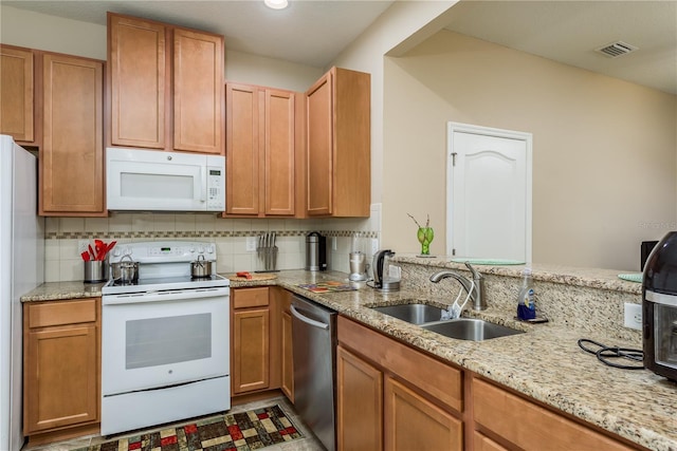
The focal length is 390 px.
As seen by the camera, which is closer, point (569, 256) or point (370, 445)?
point (370, 445)

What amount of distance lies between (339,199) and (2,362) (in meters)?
2.05

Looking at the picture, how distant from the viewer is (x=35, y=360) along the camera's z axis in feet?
7.09

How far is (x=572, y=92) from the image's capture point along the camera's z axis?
3564 millimetres

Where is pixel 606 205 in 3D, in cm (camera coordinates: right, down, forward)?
(263, -20, 378)

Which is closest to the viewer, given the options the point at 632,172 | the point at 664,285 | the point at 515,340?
the point at 664,285

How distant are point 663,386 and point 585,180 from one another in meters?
3.22

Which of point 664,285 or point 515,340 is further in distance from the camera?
point 515,340

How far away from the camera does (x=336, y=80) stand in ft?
8.83

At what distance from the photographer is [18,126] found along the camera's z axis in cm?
239

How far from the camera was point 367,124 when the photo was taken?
2.81 m

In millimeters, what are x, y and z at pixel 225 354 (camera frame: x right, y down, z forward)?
(-752, 861, 2572)

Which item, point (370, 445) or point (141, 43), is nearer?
point (370, 445)

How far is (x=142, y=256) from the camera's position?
2768 mm

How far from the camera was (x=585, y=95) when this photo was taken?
143 inches

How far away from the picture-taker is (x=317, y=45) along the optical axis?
3162 mm

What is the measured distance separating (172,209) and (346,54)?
1857 millimetres

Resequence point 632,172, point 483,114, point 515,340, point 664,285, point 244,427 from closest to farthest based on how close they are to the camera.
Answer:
1. point 664,285
2. point 515,340
3. point 244,427
4. point 483,114
5. point 632,172

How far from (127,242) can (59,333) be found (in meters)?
0.84

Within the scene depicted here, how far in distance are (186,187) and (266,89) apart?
1.01 metres

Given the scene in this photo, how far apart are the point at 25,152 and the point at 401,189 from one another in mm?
2340

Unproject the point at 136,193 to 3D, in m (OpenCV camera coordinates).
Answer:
(-1.35, -0.21, 2.59)

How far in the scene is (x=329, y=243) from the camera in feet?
11.3
